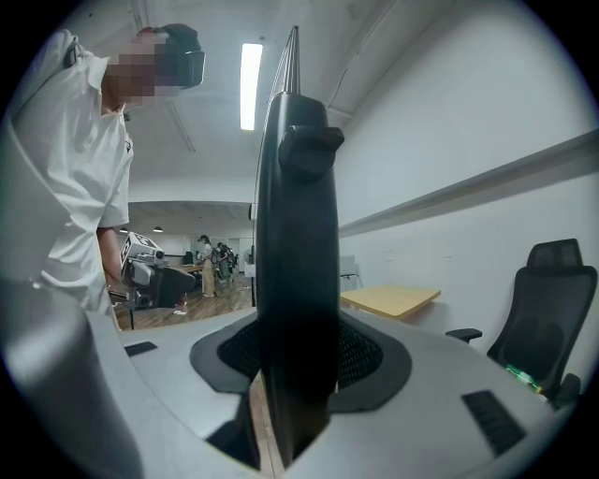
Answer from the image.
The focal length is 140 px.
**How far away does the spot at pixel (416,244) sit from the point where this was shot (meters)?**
1.014

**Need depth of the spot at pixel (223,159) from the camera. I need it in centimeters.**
263.3

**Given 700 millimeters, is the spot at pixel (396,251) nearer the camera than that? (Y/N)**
N

